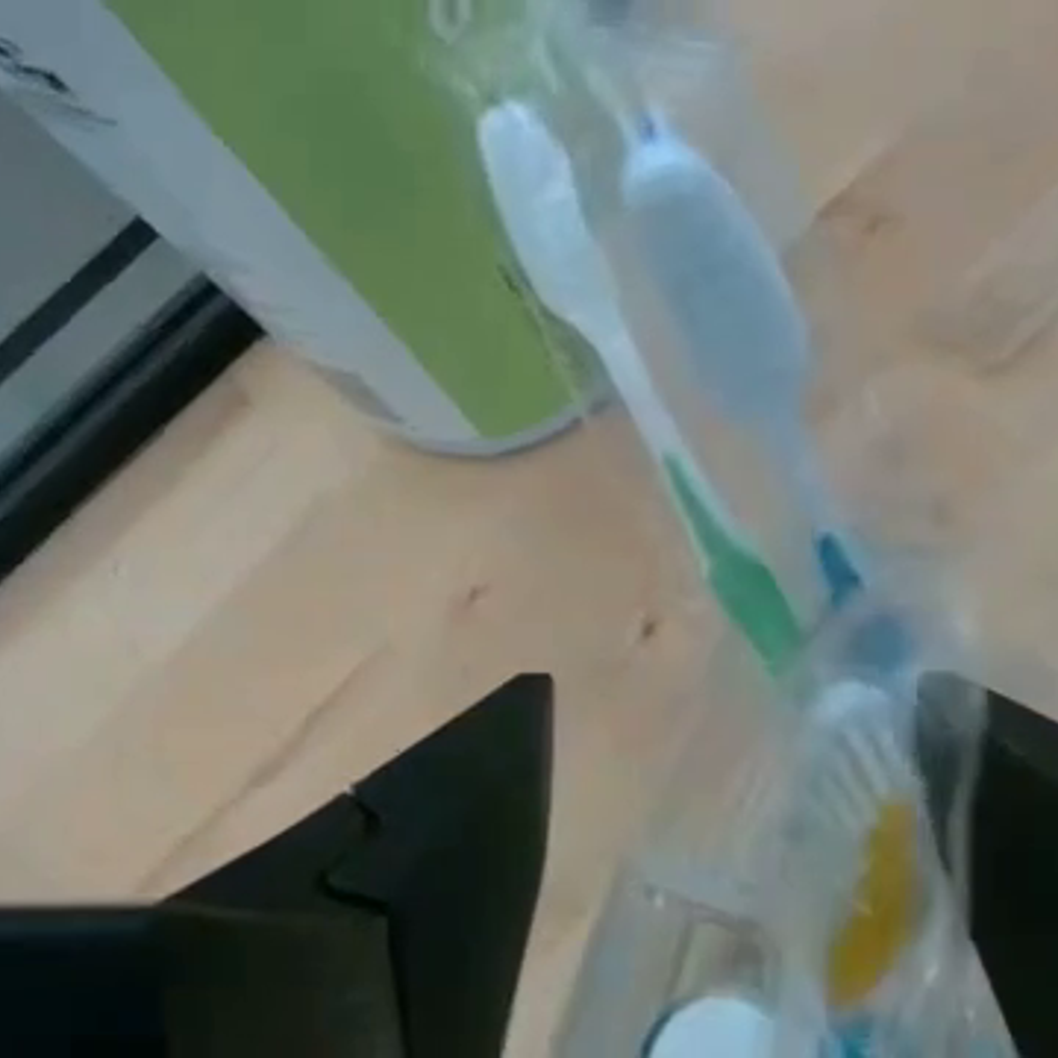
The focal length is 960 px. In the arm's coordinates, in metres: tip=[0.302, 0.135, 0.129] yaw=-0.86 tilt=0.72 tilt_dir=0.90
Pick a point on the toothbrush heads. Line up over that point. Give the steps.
Toothbrush heads: pixel (709, 280)
Going straight down, the gripper lands at: (774, 808)
Offset right in the image ≈ 0.003 m
Offset up in the image ≈ 0.032 m
Image right, in the arm's axes = (cos(yaw), sin(yaw)) = (cos(-0.86), sin(-0.86)) = (0.652, -0.758)
Image up, in the arm's axes = (-sin(yaw), cos(yaw)) = (0.758, 0.652)
Move = offset right × image right + offset up × image up = 0.003 × (0.652, -0.758) + 0.032 × (0.758, 0.652) = (0.026, 0.019) m
Goal = tip + move = (0.302, 0.135) + (0.026, 0.019) = (0.328, 0.154) m
Length of the move = √(0.026² + 0.019²) = 0.032 m
Already lined up (within 0.02 m)? 0.032 ≥ 0.02, so no
